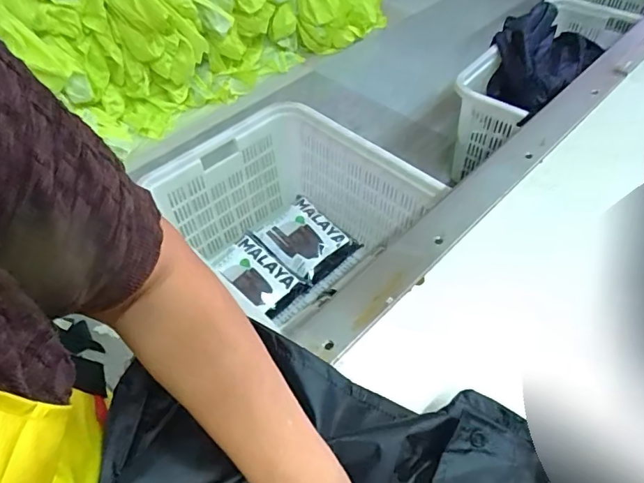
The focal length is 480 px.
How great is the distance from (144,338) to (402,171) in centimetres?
103.6

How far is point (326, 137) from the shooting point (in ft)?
4.484

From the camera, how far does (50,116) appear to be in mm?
228

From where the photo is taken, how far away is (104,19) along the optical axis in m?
1.692

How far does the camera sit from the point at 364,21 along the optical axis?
2346mm

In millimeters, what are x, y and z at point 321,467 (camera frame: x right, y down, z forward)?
(-1, 152, 323)

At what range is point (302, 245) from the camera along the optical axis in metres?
1.457

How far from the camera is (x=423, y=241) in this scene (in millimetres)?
527

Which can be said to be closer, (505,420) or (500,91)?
(505,420)

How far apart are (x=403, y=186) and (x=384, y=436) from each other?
3.252 ft

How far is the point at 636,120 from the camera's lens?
2.324 ft

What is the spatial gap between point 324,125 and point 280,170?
0.862 ft

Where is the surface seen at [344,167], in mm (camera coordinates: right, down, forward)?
(63, -214, 1385)

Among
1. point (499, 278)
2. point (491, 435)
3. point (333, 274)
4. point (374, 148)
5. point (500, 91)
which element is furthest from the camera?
point (500, 91)

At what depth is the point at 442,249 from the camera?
523mm

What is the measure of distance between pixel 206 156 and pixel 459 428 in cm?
107.3

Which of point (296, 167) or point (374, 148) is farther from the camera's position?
point (296, 167)

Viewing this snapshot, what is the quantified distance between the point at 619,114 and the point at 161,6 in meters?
1.569

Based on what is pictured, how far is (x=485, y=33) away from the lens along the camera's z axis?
2.510m

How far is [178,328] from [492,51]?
5.296ft

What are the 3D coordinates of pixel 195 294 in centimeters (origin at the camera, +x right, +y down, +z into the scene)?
(-8.7, 3.6, 32.6)

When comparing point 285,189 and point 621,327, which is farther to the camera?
point 285,189

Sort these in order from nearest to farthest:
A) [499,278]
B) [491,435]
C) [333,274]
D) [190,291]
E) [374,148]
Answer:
[190,291]
[491,435]
[499,278]
[374,148]
[333,274]
